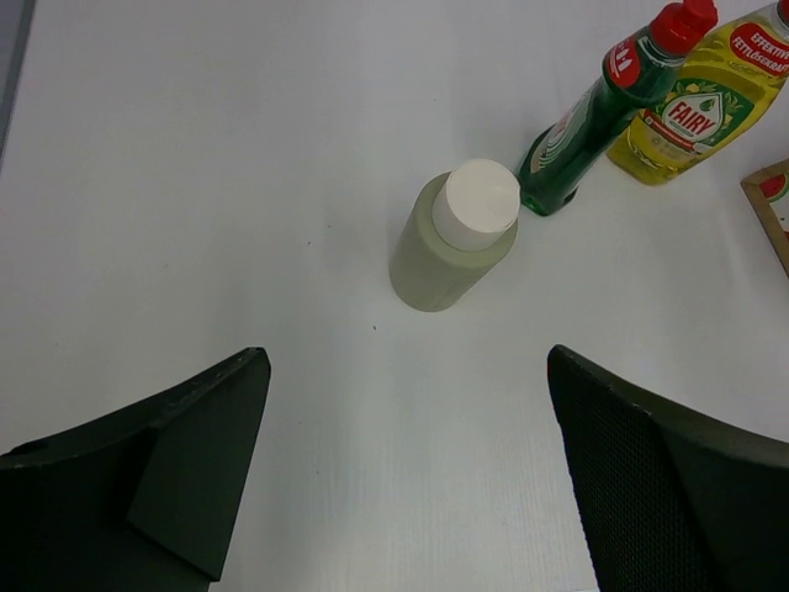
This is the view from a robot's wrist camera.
> Horizontal alignment with the dark green bottle requires moving which way, left or right?
right
> Estimate depth: the dark green bottle. Give it in centimeters.
30.3
